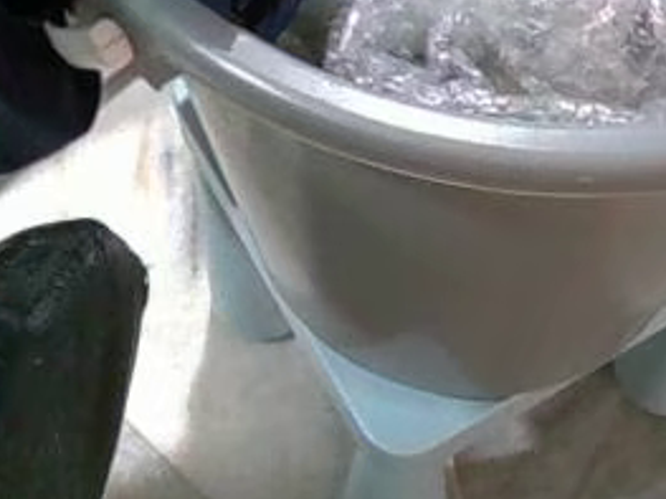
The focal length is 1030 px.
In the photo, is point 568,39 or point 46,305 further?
point 568,39

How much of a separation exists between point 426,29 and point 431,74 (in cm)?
1.4

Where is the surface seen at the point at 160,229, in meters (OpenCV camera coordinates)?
(-0.144, -0.017, 0.874)

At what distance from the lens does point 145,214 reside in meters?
0.881

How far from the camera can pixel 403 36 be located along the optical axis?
0.272 m

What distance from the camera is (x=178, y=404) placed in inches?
31.91

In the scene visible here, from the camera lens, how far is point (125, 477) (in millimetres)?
787

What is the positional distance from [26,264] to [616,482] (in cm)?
74.9

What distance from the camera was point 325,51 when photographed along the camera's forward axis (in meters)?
0.274

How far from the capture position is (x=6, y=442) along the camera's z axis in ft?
0.235

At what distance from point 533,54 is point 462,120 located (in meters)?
0.036

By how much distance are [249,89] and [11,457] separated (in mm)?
179

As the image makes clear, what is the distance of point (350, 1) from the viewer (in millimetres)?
276

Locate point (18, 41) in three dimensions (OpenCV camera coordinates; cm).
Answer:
(-9.0, -6.0, 30.0)

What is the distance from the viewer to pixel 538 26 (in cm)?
26.0

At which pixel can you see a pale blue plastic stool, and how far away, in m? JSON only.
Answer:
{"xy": [419, 454], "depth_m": 0.524}

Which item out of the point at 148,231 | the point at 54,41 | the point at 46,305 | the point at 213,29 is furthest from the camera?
the point at 148,231

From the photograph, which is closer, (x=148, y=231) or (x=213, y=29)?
(x=213, y=29)
